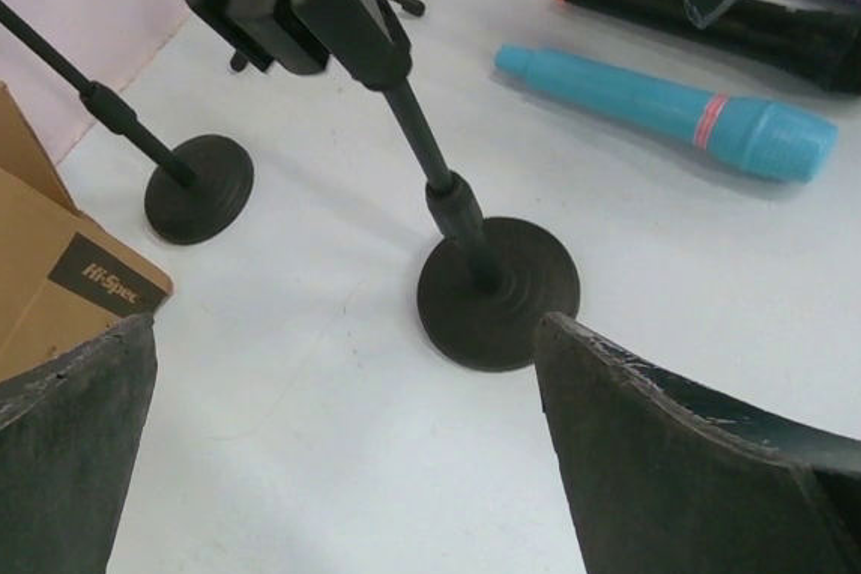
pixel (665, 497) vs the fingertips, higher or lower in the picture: Lower
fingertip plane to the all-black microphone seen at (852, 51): 0.255 meters
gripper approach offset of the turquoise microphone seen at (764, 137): 0.216 meters
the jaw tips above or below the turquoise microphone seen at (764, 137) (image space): Below
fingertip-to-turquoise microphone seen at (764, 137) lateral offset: Right by 0.250 meters
